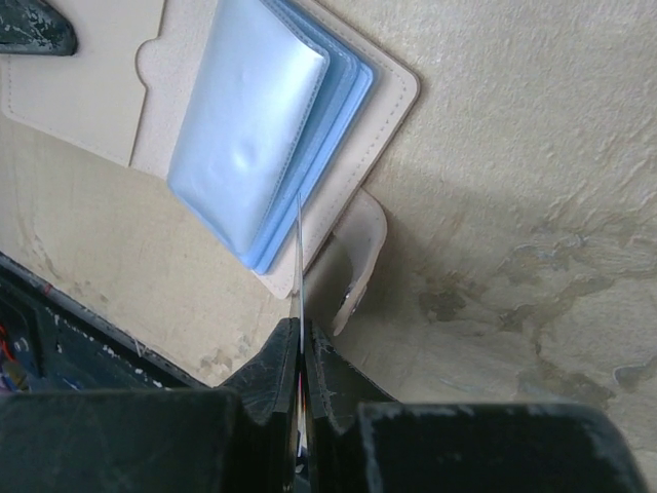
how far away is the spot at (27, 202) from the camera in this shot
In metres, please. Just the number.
0.322
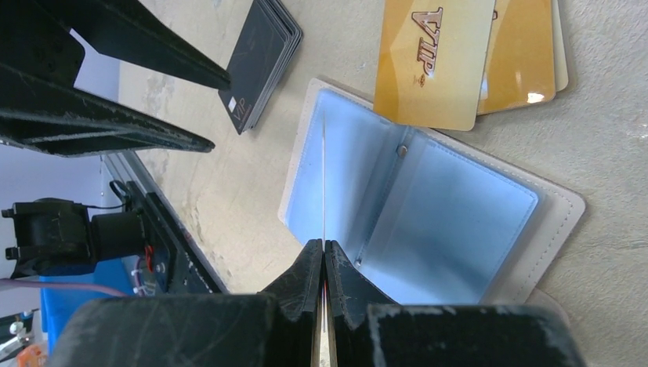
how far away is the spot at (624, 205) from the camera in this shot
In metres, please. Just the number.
0.112
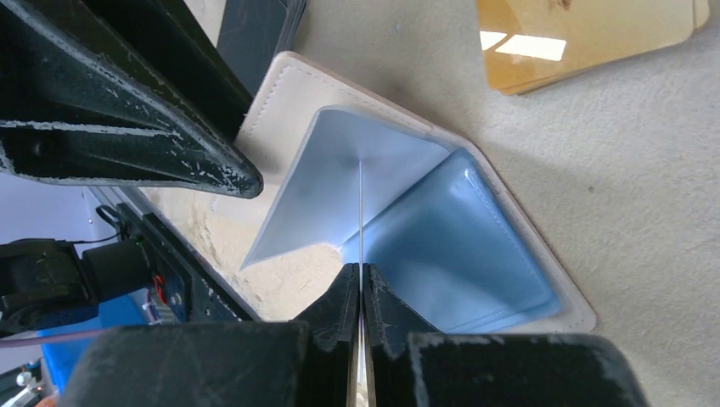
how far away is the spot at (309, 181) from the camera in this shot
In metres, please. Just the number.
0.139
